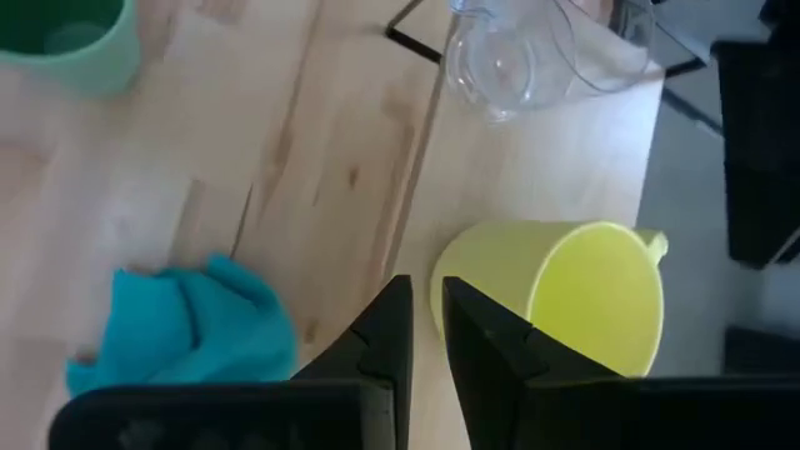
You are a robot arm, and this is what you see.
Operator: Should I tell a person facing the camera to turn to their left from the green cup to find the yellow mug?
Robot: Yes.
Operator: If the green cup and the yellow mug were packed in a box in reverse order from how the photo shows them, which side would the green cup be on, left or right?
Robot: Right.
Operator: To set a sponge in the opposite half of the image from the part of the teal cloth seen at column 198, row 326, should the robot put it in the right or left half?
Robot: Right.
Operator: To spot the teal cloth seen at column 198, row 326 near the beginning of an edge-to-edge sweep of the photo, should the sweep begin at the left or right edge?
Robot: Left.
